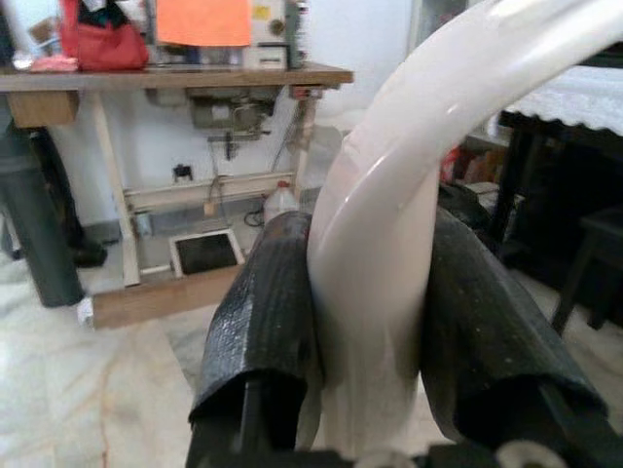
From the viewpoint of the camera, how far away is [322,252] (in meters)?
0.07

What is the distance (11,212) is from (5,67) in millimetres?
383

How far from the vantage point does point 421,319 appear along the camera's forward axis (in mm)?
70

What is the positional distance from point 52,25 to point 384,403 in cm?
149.0

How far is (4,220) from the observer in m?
1.14

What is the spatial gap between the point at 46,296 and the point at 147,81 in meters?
0.75

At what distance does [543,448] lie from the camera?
0.228 feet

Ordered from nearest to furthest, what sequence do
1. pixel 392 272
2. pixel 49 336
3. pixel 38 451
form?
pixel 392 272, pixel 38 451, pixel 49 336

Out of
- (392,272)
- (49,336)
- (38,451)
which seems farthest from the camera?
(49,336)

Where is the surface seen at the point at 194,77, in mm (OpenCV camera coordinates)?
(-330, -419, 1090)

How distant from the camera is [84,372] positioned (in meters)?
1.03

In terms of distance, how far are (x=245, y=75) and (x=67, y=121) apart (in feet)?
1.61

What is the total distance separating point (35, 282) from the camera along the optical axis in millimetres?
1210

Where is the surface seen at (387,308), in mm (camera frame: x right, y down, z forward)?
(12, 13, 65)

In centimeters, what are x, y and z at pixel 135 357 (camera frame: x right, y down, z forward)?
(-49.2, 35.8, 108.4)

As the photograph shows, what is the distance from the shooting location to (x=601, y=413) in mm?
73

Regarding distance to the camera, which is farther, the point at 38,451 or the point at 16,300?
the point at 16,300

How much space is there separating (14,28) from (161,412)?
1.21 meters

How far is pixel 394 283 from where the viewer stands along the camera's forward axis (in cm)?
6.3

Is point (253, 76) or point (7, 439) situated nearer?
point (7, 439)

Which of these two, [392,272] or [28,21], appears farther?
[28,21]

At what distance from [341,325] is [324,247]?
0.01m

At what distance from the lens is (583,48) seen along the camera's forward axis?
0.08 m
